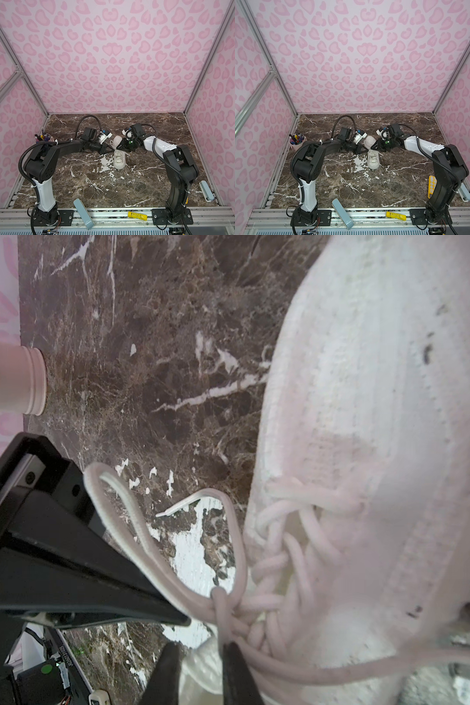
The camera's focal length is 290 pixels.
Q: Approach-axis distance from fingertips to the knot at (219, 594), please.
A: 2.3 cm along the approach axis.
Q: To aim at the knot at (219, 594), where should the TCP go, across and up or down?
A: Jog 0.9 cm to the right and 0.4 cm up.
